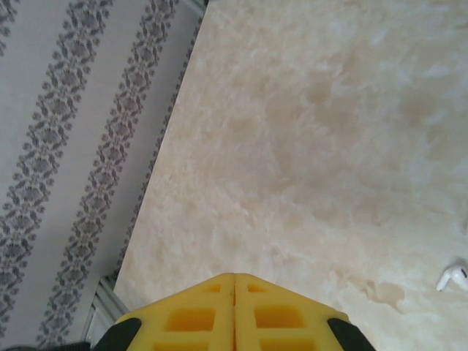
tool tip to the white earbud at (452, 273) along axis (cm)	13.7
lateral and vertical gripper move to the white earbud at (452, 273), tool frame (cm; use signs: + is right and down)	(21.0, 12.9)
